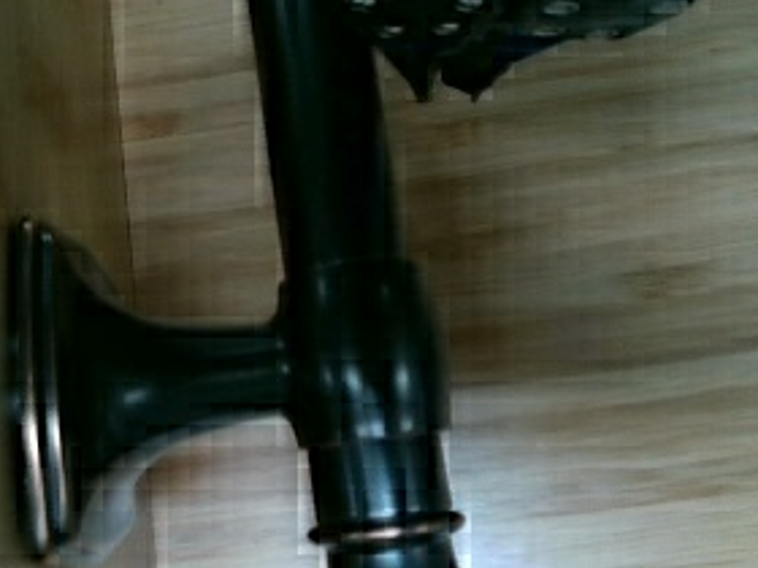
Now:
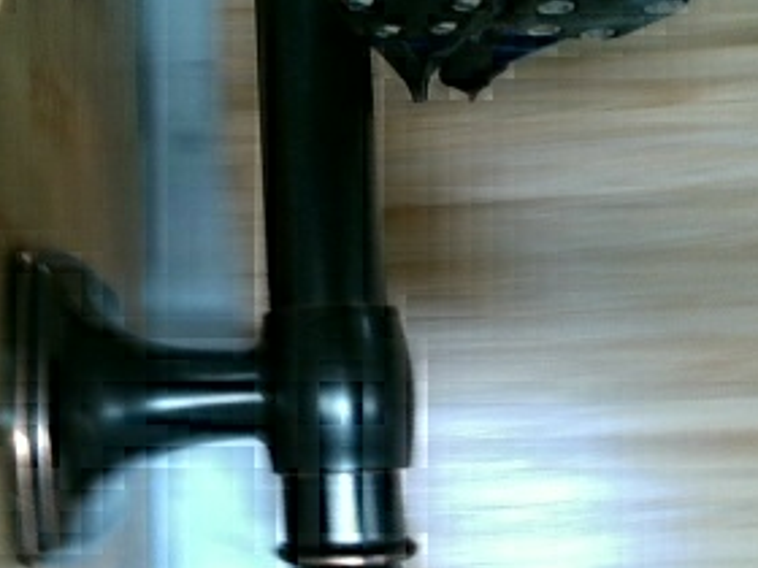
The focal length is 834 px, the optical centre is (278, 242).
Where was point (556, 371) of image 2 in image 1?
hidden
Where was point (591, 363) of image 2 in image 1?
hidden
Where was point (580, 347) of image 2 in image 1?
hidden
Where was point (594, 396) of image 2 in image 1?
hidden
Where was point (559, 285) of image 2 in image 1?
hidden
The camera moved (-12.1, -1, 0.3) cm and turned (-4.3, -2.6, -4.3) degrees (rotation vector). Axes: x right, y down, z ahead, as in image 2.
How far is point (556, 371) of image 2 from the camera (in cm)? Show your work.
In image 1: hidden, so can't triangulate
Depth ≈ 20.5 cm
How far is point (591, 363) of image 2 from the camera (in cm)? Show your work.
In image 1: hidden, so can't triangulate
Depth ≈ 20.6 cm
